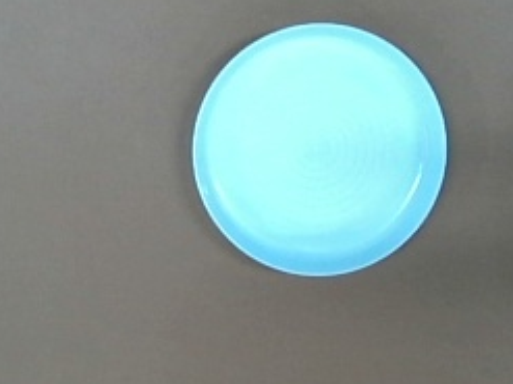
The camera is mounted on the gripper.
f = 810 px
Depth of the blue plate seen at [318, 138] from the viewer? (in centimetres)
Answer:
The blue plate seen at [318, 138] appears at a camera distance of 60.5 cm.
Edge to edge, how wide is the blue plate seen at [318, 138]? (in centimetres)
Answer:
The blue plate seen at [318, 138] is roughly 18.6 cm across.
